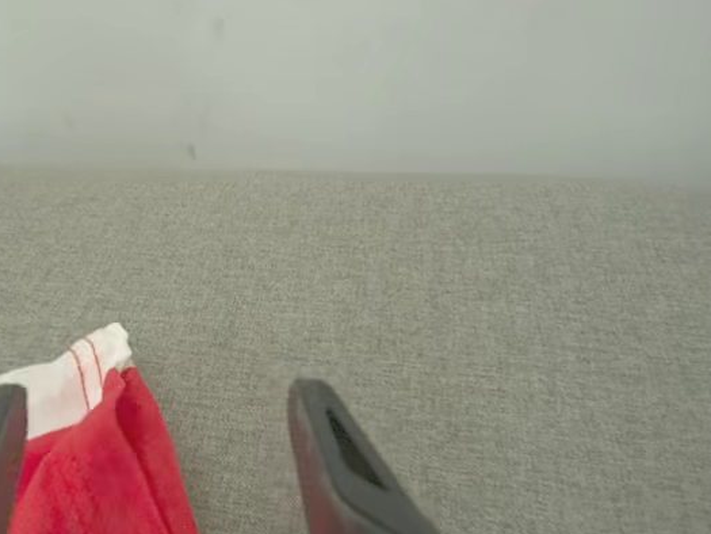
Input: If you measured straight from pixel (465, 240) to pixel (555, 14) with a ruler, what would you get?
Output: 9.3 inches
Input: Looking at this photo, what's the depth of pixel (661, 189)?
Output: 10.2 inches
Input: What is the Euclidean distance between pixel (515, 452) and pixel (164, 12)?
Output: 14.0 inches
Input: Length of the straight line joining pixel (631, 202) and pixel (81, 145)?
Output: 14.6 inches
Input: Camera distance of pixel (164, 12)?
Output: 16.5 inches
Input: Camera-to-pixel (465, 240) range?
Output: 9.3 inches
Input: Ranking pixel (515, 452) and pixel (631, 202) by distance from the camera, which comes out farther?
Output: pixel (631, 202)
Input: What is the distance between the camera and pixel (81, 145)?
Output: 18.7 inches
